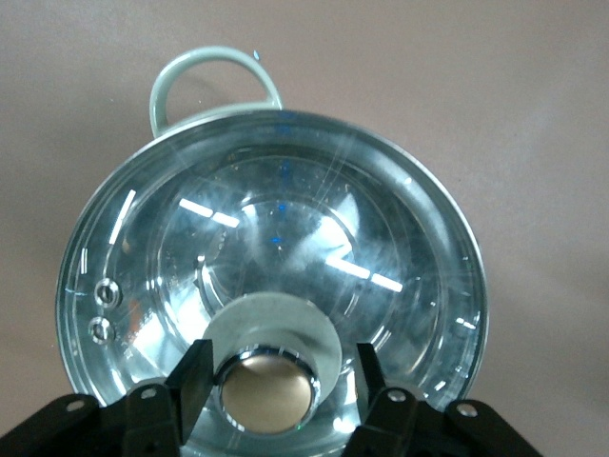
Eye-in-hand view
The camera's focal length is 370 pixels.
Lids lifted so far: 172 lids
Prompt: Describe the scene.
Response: A pot with a clear glass lid sits on a plain brownish surface. The lid has a round knob with a tan or gold top, and bright lights reflect off the glass. Two black gripper fingers reach in from the bottom, on either side of the knob.

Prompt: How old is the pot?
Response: The photo can't show that.

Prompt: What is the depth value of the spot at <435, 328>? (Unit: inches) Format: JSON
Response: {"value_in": 8.0}

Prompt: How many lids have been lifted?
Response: 172 lids

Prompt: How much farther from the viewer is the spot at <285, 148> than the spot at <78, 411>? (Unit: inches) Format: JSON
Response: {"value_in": 3.5}

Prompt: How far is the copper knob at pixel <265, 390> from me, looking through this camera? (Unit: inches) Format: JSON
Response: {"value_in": 5.5}

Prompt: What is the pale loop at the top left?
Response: A pot handle.

